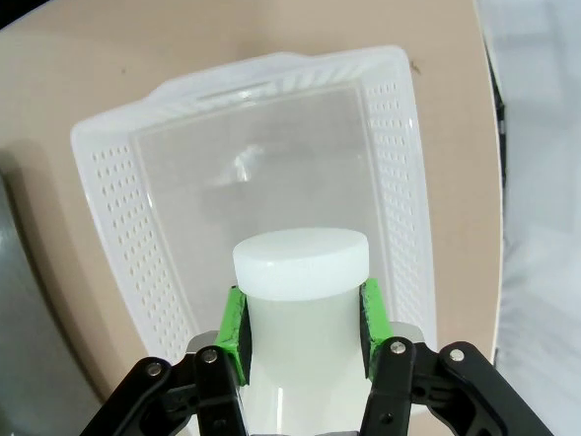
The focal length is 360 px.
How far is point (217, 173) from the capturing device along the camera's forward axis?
0.920 feet

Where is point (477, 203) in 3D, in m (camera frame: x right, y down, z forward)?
(0.174, -0.014, 0.301)

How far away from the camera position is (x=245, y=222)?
293mm

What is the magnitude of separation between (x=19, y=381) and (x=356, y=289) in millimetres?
460

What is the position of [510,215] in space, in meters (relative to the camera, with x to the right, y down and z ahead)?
(0.796, -0.012, 1.131)

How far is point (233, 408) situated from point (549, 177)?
117.4 centimetres

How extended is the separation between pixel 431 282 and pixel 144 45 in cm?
28.6

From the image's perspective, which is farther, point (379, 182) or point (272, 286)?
point (379, 182)

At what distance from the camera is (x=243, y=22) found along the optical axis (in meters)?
0.250

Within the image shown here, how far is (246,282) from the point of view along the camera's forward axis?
13.2 centimetres

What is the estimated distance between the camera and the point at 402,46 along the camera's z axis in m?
0.260

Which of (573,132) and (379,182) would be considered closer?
(379,182)

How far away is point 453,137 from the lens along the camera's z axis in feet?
0.929

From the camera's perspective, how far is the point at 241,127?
27.2cm

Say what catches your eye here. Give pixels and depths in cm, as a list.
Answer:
- perforated white plastic basket (398, 156): 23.5 cm
- flask (299, 264): 12.0 cm

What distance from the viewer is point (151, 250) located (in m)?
0.274

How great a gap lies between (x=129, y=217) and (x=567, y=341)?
55.21 inches

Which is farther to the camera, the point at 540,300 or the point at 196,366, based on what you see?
the point at 540,300
